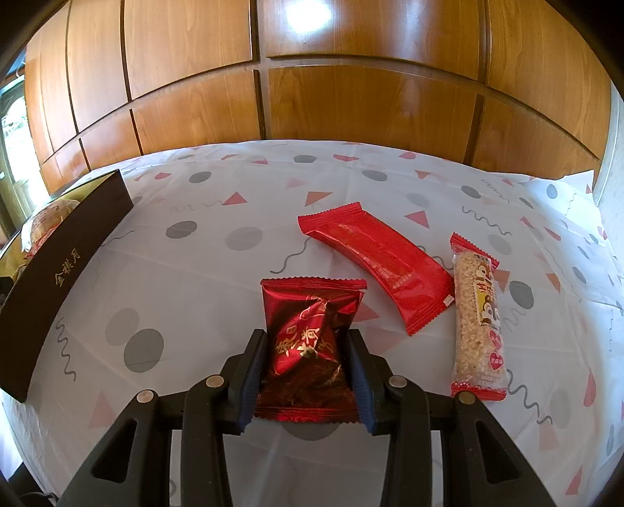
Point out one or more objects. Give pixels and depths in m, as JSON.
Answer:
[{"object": "tablecloth", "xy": [195, 281], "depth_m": 0.155}, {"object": "dark red snack packet", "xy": [310, 339], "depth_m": 0.099}]

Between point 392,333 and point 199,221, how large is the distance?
18.7 centimetres

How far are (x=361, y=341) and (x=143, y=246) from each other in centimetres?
20.0

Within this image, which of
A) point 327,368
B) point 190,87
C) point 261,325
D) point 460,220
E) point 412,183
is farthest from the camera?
point 190,87

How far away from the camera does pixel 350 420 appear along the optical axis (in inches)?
3.63

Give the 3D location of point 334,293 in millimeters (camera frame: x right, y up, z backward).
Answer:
(13, -10, -115)

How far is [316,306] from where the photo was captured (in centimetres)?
10.8

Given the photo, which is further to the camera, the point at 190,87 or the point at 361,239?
the point at 190,87

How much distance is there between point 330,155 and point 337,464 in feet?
1.121

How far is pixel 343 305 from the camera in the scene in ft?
0.369

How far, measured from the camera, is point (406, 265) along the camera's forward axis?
14.8 cm

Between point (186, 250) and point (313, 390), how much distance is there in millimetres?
148

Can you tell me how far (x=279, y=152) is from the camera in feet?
1.078

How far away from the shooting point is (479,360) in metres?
0.086

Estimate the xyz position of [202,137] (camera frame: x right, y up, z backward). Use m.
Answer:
(-0.229, 0.294, -0.428)

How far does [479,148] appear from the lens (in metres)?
0.302

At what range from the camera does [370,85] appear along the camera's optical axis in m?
0.295

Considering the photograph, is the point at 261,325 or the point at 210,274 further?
the point at 210,274
